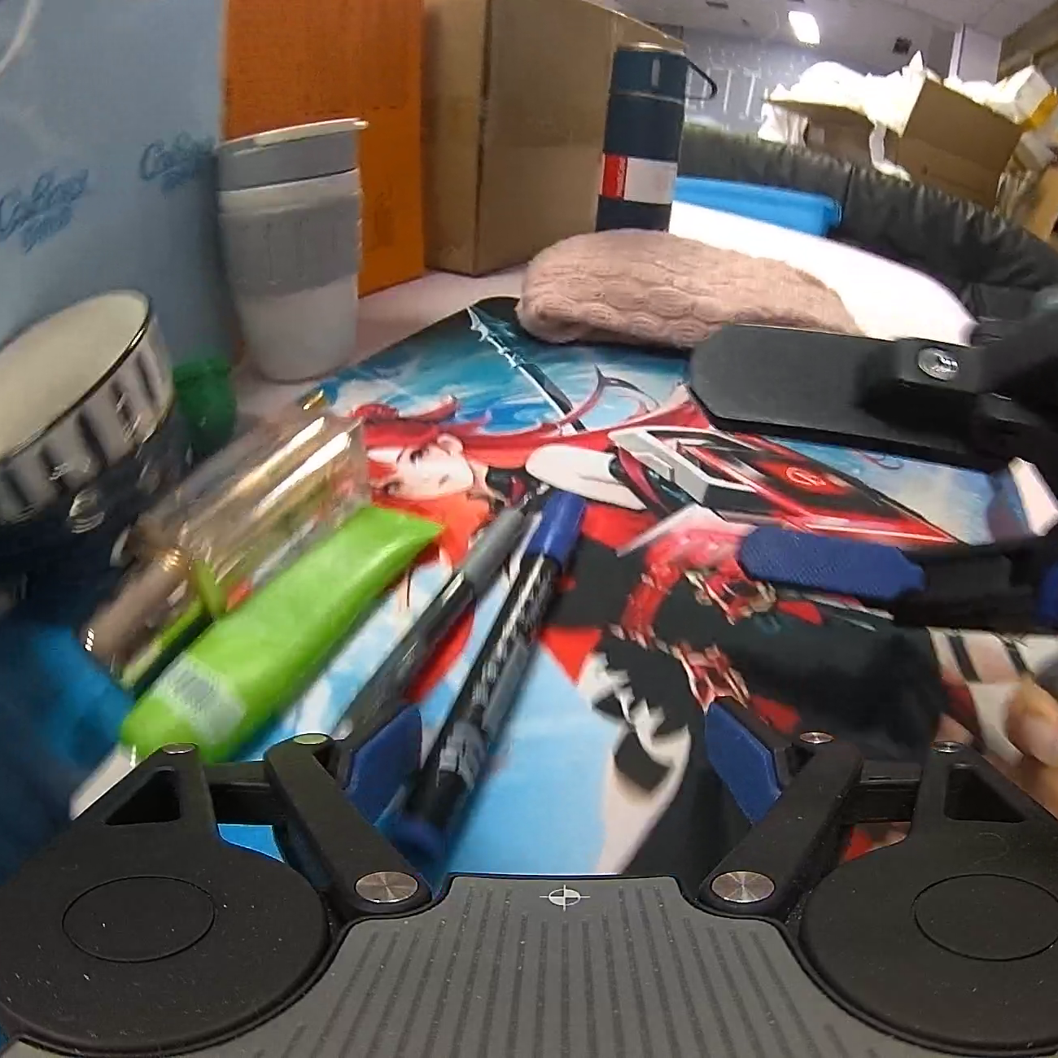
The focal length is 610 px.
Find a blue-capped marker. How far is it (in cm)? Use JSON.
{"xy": [454, 766], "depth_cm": 14.6}
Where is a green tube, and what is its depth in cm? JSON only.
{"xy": [264, 652], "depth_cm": 16.3}
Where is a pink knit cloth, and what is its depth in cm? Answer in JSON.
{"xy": [644, 288], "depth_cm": 35.9}
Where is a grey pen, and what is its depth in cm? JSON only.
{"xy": [500, 538], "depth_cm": 21.5}
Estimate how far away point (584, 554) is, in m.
0.228
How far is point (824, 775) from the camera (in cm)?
8.5
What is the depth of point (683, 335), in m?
0.357
